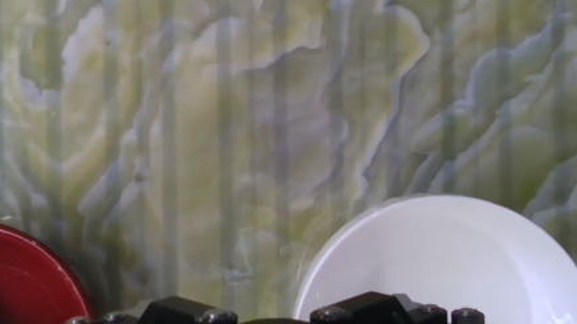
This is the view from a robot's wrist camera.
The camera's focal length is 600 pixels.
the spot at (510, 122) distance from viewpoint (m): 0.430
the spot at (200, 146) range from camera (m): 0.426
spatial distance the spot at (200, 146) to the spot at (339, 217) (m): 0.112
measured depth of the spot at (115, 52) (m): 0.421
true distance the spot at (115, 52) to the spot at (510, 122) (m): 0.286
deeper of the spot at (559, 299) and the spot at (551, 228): spot at (551, 228)
